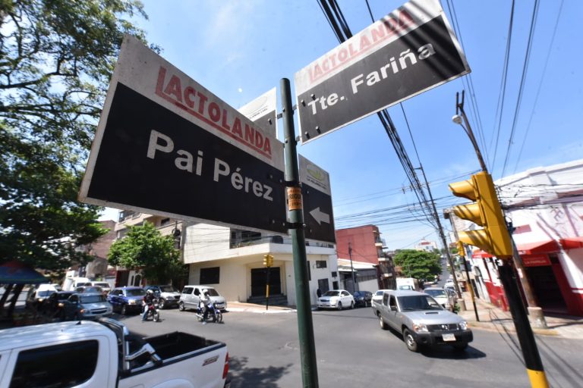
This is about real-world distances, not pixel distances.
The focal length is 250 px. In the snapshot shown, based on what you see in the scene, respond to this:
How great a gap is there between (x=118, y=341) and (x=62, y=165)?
788cm

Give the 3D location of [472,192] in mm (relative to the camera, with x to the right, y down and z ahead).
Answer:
(1904, -12, 2678)

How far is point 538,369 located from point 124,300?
20.6 metres

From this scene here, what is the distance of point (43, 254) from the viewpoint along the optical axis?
34.5 feet

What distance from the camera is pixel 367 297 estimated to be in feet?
78.1

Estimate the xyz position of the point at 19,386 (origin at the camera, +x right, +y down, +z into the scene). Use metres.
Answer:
(-2.68, 1.90, 2.51)

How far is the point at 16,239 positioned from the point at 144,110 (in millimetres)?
13321

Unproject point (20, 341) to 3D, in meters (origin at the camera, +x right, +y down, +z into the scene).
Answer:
(-2.88, 1.57, 2.70)

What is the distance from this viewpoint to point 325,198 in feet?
9.43

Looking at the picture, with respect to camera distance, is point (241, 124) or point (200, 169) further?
point (241, 124)

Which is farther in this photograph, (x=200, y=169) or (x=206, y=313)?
(x=206, y=313)

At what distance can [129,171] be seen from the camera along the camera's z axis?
114 cm

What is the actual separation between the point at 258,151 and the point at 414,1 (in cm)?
168

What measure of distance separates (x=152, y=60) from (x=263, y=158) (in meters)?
0.95

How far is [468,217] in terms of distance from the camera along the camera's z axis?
9.00 feet

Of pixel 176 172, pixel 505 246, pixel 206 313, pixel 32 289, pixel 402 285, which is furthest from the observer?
pixel 402 285

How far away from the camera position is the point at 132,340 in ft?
17.6

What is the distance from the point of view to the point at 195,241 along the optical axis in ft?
81.9

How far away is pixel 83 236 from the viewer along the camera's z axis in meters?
13.5

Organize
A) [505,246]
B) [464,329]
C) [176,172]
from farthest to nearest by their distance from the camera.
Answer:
[464,329], [505,246], [176,172]

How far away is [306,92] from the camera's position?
241 cm

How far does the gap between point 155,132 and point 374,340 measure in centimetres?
1052

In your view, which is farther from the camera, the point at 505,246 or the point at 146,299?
the point at 146,299
